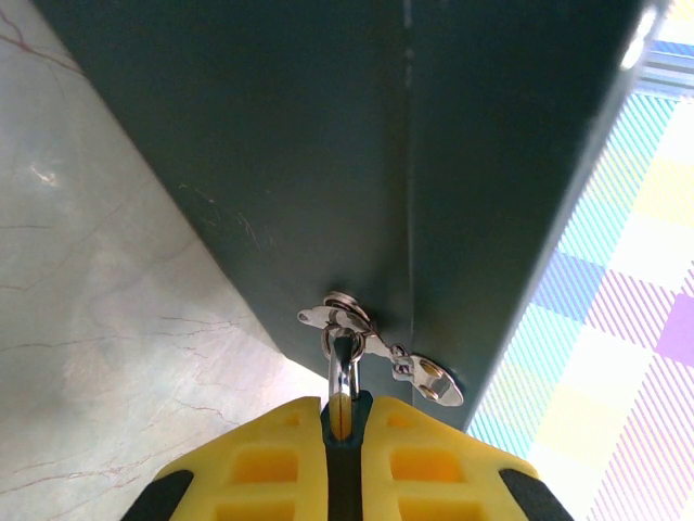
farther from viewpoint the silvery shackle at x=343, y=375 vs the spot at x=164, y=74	silvery shackle at x=343, y=375
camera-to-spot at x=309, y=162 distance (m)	0.064
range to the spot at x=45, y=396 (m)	0.086
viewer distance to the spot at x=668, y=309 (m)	0.563
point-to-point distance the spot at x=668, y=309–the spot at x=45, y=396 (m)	0.691
